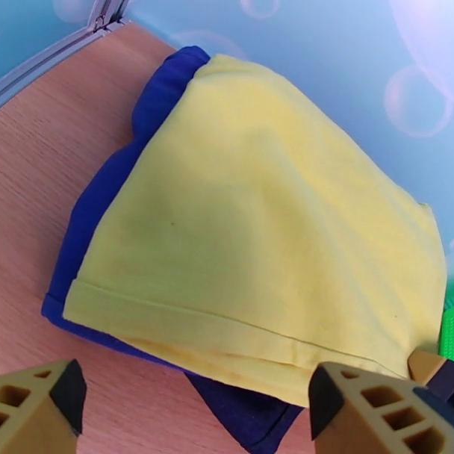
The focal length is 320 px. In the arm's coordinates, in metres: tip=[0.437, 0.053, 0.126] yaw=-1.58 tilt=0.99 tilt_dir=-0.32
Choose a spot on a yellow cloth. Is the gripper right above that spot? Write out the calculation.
Yellow cloth: at (256, 252)
Spot straight below the gripper: (125, 374)
Gap right in the image ≈ 0.055 m
Gap up in the image ≈ 0.070 m
Image right, in the arm's axes = (cos(yaw), sin(yaw)) = (cos(-1.58), sin(-1.58)) = (-0.009, -1.000)
Image up, in the arm's axes = (-sin(yaw), cos(yaw)) = (1.000, -0.009)
Move = gap right · image right + gap up · image up = 0.055 · (-0.009, -1.000) + 0.070 · (1.000, -0.009) = (0.070, -0.056) m
Target = tip + move = (0.437, 0.053) + (0.070, -0.056) = (0.507, -0.003) m
Length of the move = √(0.070² + (-0.056)²) = 0.090 m
Lined up (within 0.02 m)? 0.090 ≥ 0.02, so no
